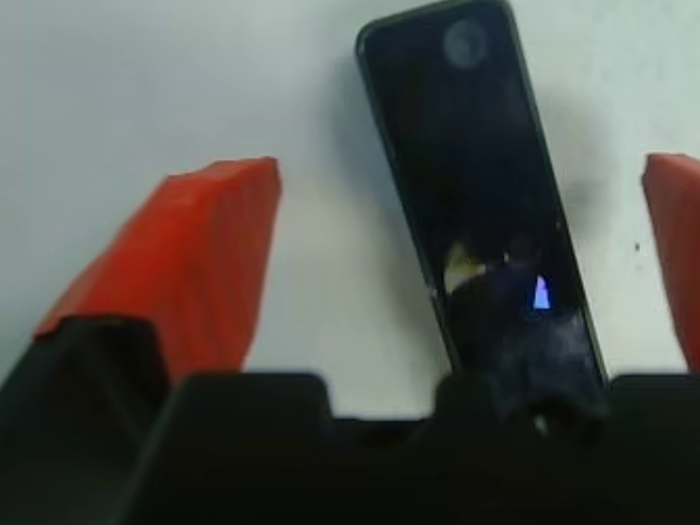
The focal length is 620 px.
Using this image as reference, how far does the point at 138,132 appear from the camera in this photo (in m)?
0.124

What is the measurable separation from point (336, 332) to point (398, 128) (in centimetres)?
4.6

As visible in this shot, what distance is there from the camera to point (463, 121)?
0.104m

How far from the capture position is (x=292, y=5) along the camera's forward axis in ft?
0.380

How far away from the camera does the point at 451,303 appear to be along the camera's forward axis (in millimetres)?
111

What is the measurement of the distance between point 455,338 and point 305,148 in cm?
4.6

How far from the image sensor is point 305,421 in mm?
58

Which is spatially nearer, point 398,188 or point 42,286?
point 398,188

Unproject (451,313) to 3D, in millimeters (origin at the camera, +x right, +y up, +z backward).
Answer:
(18, -9, -112)

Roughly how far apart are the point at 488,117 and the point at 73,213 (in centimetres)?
8.1

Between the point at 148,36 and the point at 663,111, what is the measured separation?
0.099 meters

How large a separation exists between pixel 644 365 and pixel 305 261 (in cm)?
7.6

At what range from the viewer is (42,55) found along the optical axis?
0.122m

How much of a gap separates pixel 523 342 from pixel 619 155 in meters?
0.043

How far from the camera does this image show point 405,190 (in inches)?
4.24

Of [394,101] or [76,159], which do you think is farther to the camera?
[76,159]

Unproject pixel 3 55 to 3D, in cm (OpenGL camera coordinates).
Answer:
(-6.2, 3.8, -12.2)

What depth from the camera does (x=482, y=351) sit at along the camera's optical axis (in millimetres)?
113

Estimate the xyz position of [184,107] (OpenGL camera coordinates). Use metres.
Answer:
(-0.031, 0.029, -0.122)

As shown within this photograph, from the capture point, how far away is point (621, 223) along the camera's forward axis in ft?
0.397
